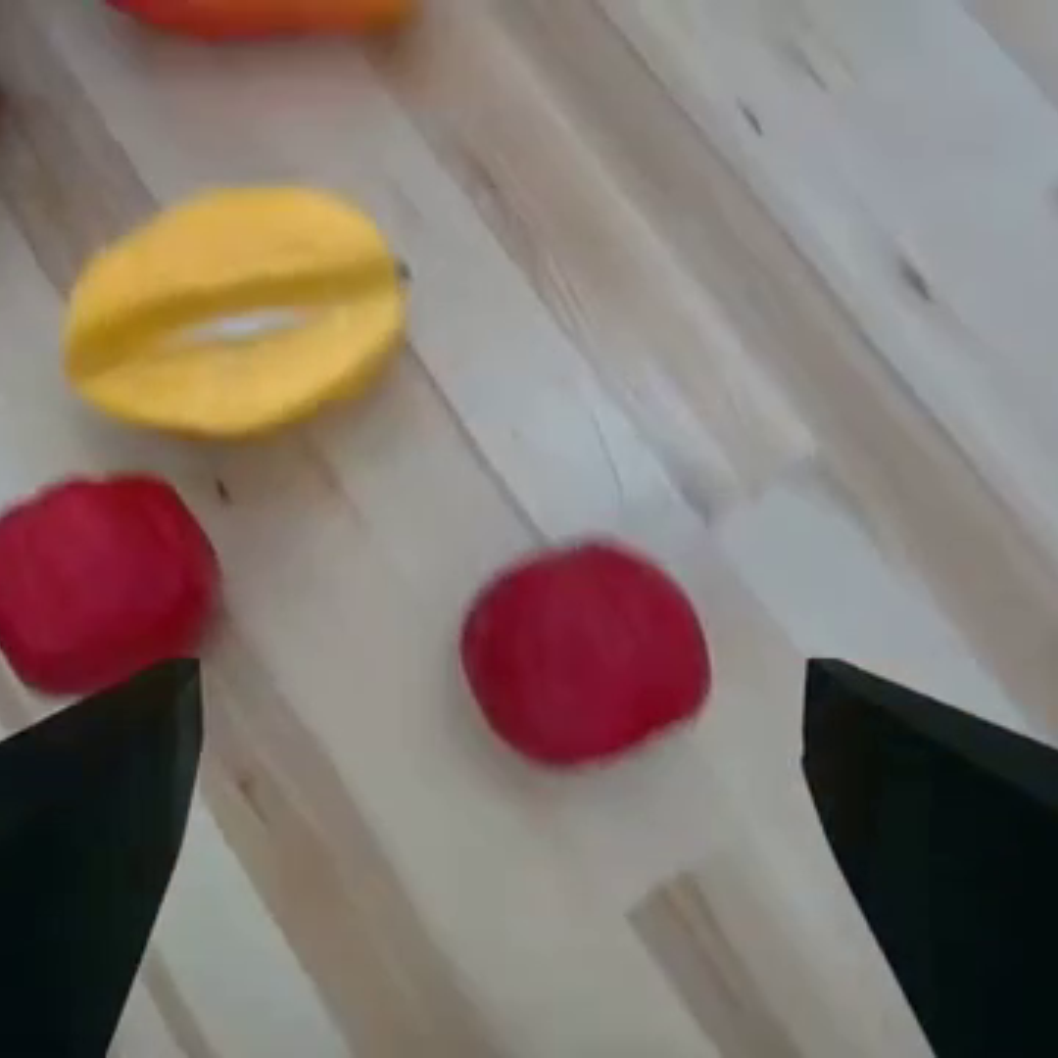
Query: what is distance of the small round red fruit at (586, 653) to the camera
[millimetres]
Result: 237 mm
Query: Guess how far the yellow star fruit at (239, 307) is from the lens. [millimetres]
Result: 269 mm
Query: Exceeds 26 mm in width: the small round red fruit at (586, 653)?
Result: Yes
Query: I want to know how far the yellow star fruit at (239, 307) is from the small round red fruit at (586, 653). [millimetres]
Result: 135 mm
